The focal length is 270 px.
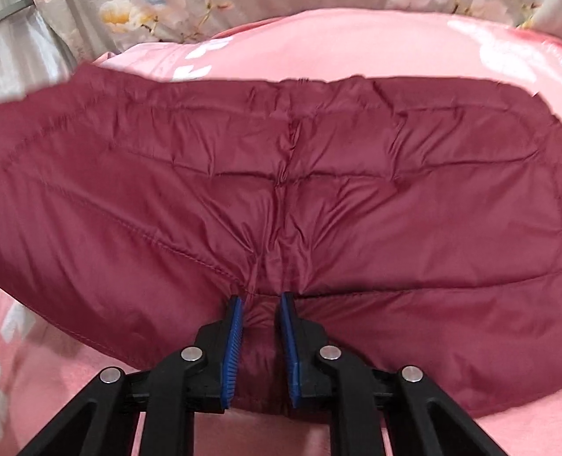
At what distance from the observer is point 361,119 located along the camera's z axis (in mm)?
162

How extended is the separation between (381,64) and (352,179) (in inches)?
10.72

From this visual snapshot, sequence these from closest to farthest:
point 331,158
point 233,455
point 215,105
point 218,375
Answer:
1. point 218,375
2. point 233,455
3. point 331,158
4. point 215,105

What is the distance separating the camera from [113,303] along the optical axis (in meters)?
0.110

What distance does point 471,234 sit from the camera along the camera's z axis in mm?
109

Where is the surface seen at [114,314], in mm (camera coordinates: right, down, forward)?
(-81, 42, 109)

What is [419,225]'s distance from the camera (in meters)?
0.119

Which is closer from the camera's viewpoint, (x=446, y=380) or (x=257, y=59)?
(x=446, y=380)

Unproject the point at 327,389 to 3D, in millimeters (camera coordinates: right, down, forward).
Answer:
(13, 44, 63)

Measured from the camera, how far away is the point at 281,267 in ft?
0.416

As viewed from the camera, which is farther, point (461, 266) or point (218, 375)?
point (461, 266)

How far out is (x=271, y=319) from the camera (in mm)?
115

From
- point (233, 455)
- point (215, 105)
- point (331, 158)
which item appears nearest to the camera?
point (233, 455)

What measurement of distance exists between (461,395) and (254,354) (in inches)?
3.62

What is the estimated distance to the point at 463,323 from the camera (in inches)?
3.54

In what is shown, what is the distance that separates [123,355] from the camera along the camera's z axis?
10.7 cm

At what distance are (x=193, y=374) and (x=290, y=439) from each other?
0.240 ft

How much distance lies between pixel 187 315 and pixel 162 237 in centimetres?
4.4

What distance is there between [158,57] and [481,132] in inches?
24.41

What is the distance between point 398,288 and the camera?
4.28 inches

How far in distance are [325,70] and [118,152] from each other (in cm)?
29.2

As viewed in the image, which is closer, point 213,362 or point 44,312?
point 213,362

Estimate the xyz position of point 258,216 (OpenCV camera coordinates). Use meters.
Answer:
(-0.012, -0.006, 0.138)
